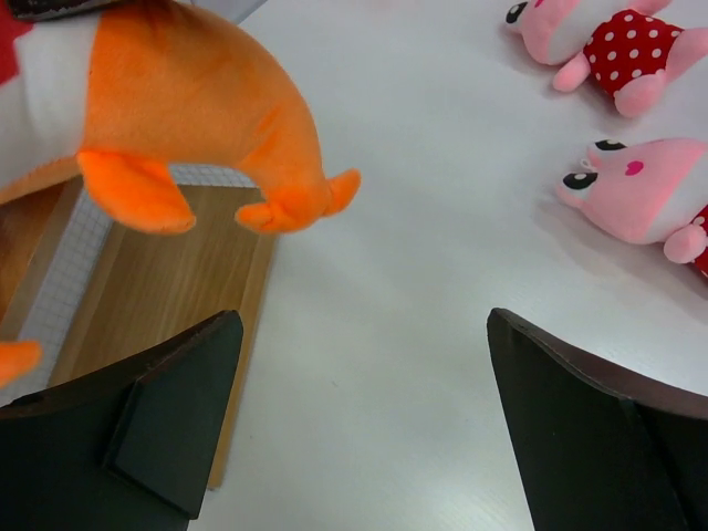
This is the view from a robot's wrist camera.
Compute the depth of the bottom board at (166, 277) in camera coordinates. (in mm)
438 millimetres
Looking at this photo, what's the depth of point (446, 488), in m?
0.347 metres
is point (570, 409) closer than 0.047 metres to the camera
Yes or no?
No
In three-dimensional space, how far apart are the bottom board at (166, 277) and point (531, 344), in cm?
40.7 centimetres
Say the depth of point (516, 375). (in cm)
12.2 centimetres
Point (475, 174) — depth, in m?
0.461 metres
